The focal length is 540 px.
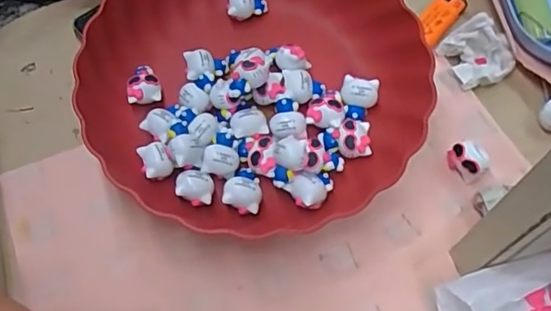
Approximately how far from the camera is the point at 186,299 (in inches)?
13.69

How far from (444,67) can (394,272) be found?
6.77 inches

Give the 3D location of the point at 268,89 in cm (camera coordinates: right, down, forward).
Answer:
(-0.6, -4.9, 39.8)

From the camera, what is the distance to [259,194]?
361mm

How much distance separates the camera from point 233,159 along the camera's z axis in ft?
1.229

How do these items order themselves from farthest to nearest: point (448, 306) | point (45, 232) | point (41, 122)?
point (41, 122) → point (45, 232) → point (448, 306)

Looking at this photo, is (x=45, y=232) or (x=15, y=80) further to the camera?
(x=15, y=80)

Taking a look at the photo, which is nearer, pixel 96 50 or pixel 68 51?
pixel 96 50

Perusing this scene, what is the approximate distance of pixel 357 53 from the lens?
0.446 metres

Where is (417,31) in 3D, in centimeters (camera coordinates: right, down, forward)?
(10.2, -9.1, 40.4)

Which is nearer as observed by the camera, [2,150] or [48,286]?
[48,286]

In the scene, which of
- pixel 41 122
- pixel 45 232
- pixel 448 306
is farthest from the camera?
pixel 41 122

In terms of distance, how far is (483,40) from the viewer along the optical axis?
1.413 feet

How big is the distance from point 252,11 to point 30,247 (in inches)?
9.91

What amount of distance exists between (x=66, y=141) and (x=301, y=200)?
0.188m

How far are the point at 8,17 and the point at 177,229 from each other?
0.885 feet

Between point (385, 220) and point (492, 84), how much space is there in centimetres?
14.3

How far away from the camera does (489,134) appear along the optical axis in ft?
1.329

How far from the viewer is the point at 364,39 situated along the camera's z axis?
44.1cm

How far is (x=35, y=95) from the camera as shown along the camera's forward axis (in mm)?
418

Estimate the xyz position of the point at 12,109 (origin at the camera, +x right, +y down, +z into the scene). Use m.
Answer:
(-0.213, -0.037, 0.411)

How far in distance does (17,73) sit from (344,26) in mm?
278

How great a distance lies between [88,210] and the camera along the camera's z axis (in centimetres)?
38.0
